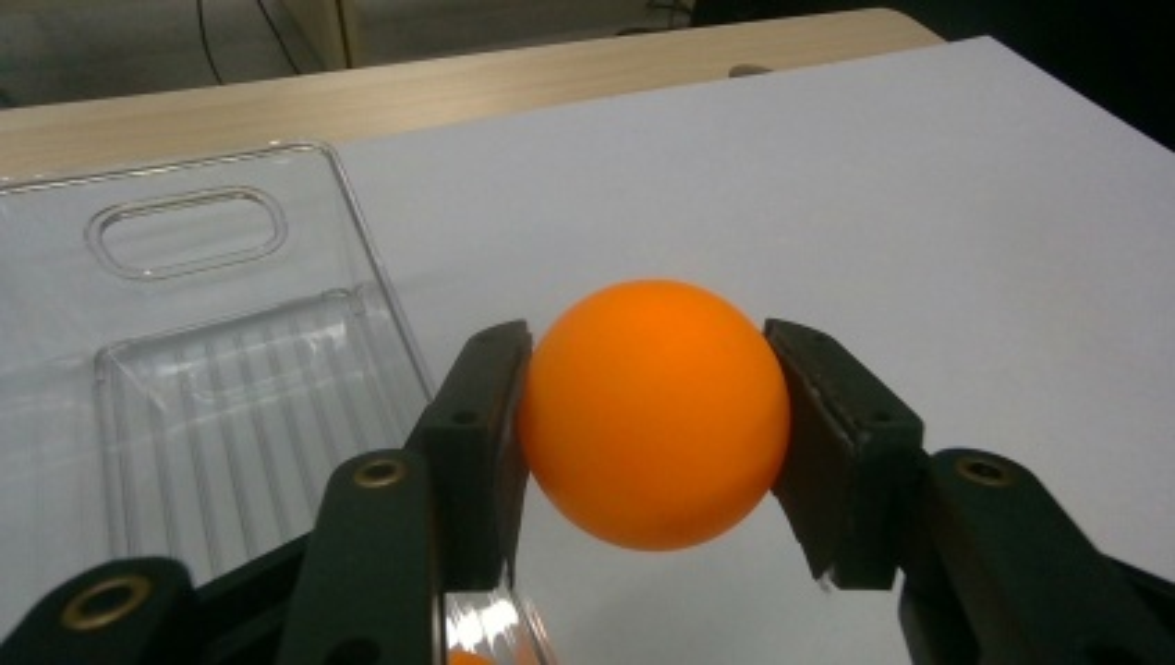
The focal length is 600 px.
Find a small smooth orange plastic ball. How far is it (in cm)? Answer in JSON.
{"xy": [655, 408], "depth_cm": 6.9}
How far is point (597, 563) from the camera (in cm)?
20.3
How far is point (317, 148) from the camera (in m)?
0.199
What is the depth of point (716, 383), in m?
0.069
